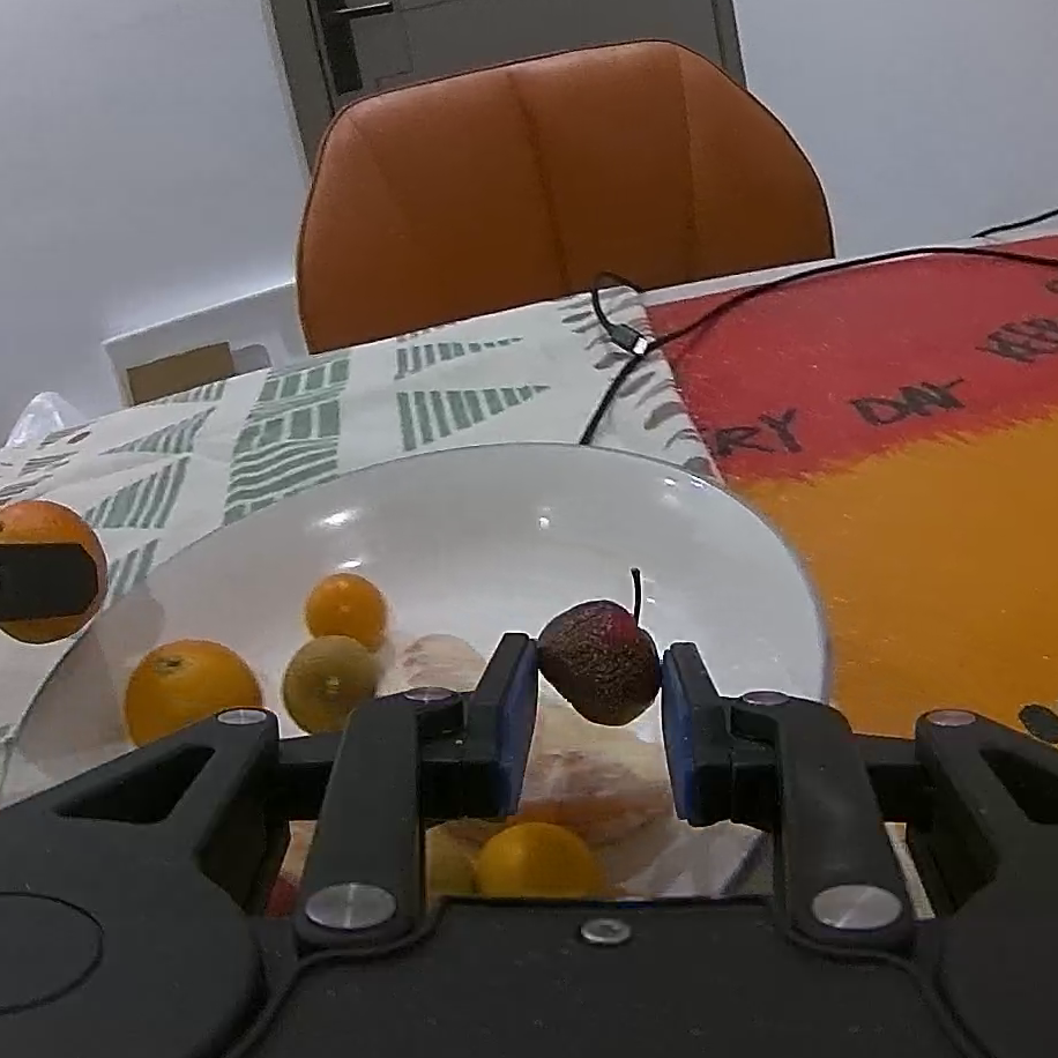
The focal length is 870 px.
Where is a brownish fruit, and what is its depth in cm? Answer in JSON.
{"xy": [596, 656], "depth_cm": 13.6}
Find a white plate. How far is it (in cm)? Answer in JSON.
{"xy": [475, 542], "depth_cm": 26.3}
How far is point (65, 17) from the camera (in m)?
1.323
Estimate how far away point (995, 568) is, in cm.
24.6
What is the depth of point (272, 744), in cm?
8.4
